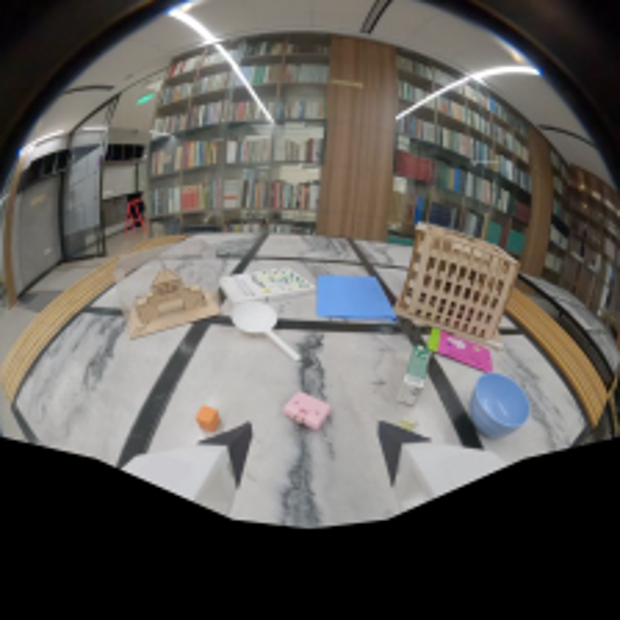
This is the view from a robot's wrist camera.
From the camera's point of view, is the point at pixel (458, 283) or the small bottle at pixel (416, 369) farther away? The point at pixel (458, 283)
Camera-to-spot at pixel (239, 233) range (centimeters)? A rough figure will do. Approximately 158 cm
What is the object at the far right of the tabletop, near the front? It is a blue bowl.
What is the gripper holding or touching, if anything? Nothing besides air
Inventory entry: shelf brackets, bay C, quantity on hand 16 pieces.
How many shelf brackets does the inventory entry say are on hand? 16 pieces
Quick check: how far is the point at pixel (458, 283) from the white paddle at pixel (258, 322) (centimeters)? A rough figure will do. Approximately 56 cm
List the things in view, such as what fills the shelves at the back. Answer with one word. Books
